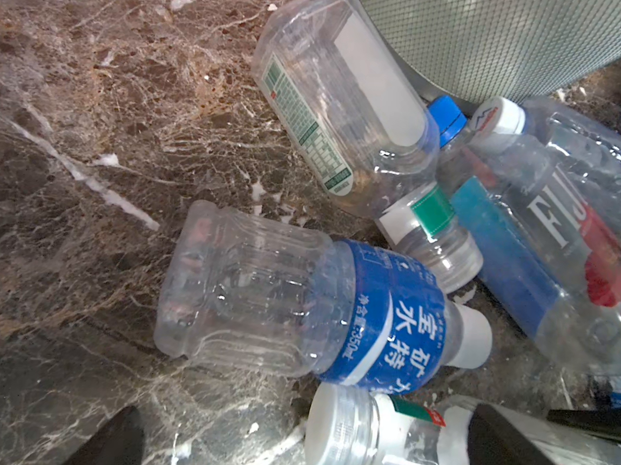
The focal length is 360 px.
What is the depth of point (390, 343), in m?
0.150
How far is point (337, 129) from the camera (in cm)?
18.2
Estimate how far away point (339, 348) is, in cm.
14.9
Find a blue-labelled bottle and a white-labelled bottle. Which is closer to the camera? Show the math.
Blue-labelled bottle: pixel (278, 301), depth ≈ 14.2 cm
White-labelled bottle: pixel (336, 89), depth ≈ 18.2 cm
Depths: 14.2 < 18.2
Answer: blue-labelled bottle
